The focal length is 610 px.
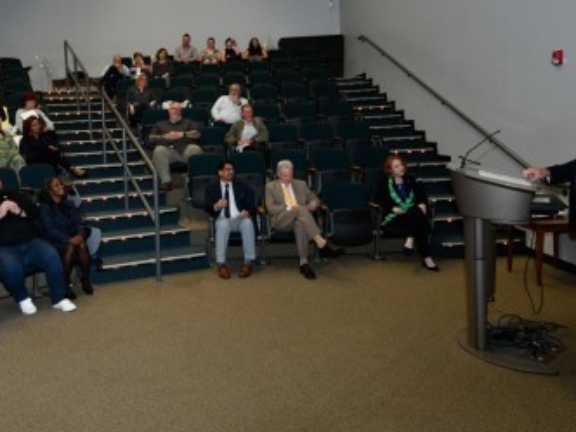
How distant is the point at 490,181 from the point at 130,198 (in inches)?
197

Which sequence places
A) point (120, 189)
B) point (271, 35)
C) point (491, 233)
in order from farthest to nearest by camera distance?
1. point (271, 35)
2. point (120, 189)
3. point (491, 233)

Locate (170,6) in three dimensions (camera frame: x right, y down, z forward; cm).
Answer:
(-281, -507, 1418)

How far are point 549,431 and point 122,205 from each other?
5.49 meters

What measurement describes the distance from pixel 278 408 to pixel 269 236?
137 inches

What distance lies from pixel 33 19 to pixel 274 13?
19.3 ft

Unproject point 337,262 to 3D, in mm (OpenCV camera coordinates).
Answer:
(518, 509, 6987)

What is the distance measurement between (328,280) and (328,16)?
33.1 feet

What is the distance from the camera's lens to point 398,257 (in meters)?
7.27

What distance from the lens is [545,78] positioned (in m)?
6.82

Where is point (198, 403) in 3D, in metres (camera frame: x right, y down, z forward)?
(-0.52, 1.06, 3.50)

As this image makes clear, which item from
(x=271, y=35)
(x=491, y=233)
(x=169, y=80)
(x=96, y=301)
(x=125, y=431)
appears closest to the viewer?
(x=125, y=431)

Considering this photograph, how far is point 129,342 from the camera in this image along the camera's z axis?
4.47 meters

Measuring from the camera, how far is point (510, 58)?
746cm

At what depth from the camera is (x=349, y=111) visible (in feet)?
33.8

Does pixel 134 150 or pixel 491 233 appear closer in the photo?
pixel 491 233

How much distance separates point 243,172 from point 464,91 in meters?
3.37

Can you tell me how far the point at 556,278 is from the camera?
635 cm

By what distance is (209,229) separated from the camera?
6961 millimetres

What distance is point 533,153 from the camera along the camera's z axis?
277 inches

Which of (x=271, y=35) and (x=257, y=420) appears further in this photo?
(x=271, y=35)

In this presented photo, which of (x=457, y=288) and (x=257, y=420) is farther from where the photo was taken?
(x=457, y=288)

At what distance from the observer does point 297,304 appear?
5461 millimetres
